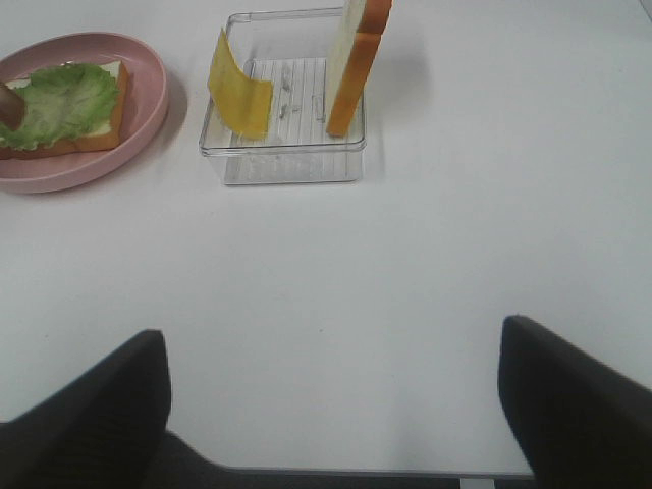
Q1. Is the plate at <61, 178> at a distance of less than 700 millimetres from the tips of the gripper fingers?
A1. yes

